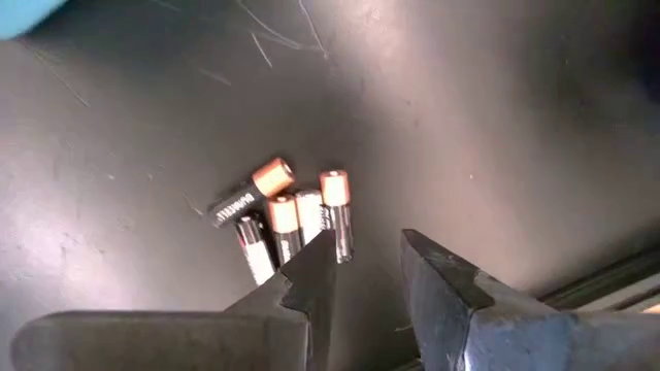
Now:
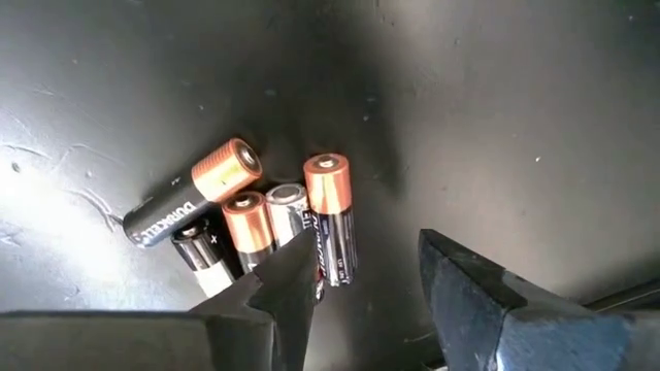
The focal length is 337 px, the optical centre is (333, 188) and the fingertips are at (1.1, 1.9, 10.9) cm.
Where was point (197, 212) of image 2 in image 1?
[253, 203]
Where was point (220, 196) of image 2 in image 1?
[269, 191]
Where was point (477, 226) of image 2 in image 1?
[436, 222]
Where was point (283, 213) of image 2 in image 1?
[306, 207]
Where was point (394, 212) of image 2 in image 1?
[377, 209]
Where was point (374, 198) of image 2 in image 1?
[364, 198]
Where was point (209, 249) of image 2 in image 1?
[256, 231]
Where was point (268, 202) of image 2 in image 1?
[297, 198]
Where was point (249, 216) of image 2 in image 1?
[284, 208]
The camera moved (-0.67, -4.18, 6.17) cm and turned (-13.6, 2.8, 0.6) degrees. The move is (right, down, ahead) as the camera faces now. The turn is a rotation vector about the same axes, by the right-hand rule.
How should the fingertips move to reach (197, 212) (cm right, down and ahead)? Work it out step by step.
In image 1: (253, 203)
Lens distortion: small
With the camera's turn undone = (253, 203) rotated by (13.6, -2.8, -0.6) degrees = (233, 123)
Disparity in y = 123 − 212 = -89 px
Pixels from centre = 123 − 188 = -65 px
Depth = (focal length × move down − pixels from centre × move ahead) / disparity = (337 × (-4.18) − (-65) × 6.17) / (-89) = (-1408.66 − (-401.05)) / (-89) = -1007.61 / (-89) = 11.3 cm
Right of the camera = (x − centre x) × depth / focal length = (197 − 333) × 11.3 / 337 = -4.6 cm
Down from the camera = (y − centre y) × depth / focal length = (212 − 188) × 11.3 / 337 = 0.8 cm
From the fingertips = (right, down, depth) − fingertips = (-4.6, 0.8, 11.3) − (1.1, 1.9, 10.9) = (-5.7, -1.1, 0.4) cm
If I closed now, would that point be between the fingertips? no
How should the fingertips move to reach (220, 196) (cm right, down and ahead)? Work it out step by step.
In image 1: (269, 191)
Lens distortion: small
With the camera's turn undone = (269, 191) rotated by (13.6, -2.8, -0.6) degrees = (249, 110)
Disparity in y = 110 − 196 = -86 px
Pixels from centre = 110 − 188 = -78 px
Depth = (focal length × move down − pixels from centre × move ahead) / disparity = (337 × (-4.18) − (-78) × 6.17) / (-86) = (-1408.66 − (-481.26)) / (-86) = -927.4 / (-86) = 10.8 cm
Right of the camera = (x − centre x) × depth / focal length = (220 − 333) × 10.8 / 337 = -3.6 cm
Down from the camera = (y − centre y) × depth / focal length = (196 − 188) × 10.8 / 337 = 0.3 cm
From the fingertips = (right, down, depth) − fingertips = (-3.6, 0.3, 10.8) − (1.1, 1.9, 10.9) = (-4.7, -1.6, -0.1) cm
If I closed now, would that point be between the fingertips? maybe
